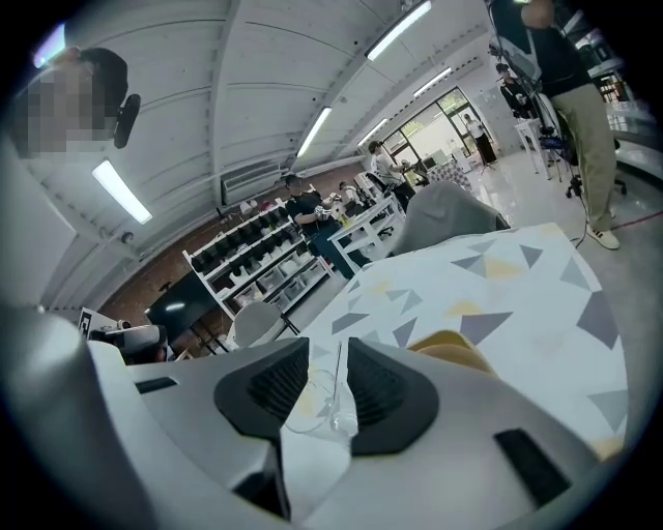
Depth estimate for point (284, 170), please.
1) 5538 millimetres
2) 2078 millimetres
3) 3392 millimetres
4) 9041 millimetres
3) 3392 millimetres
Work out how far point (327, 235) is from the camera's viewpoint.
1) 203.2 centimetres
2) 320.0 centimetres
1) 203.2 centimetres
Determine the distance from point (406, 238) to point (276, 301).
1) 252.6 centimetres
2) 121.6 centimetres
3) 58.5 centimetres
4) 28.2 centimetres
1) 252.6 centimetres
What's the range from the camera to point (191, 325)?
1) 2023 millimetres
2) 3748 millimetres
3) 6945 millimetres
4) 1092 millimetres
1) 2023 millimetres
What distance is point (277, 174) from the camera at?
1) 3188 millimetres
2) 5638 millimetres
1) 3188 millimetres
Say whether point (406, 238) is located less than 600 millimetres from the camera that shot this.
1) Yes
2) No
2) No
